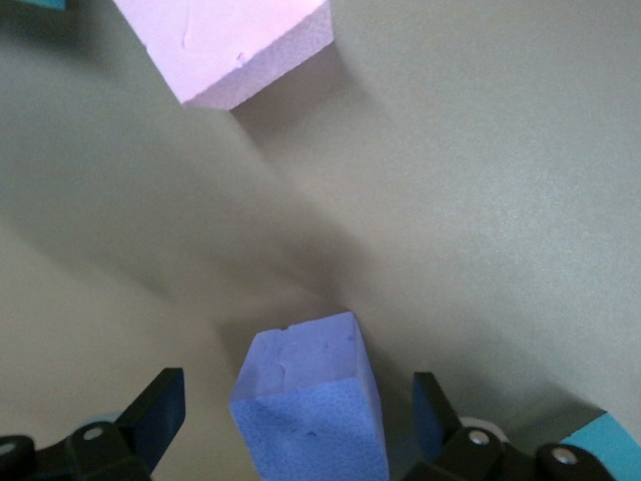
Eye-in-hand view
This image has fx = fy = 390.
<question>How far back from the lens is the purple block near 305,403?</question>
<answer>About 16.2 cm</answer>
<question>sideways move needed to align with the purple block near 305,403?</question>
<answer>Right 0.3 cm</answer>
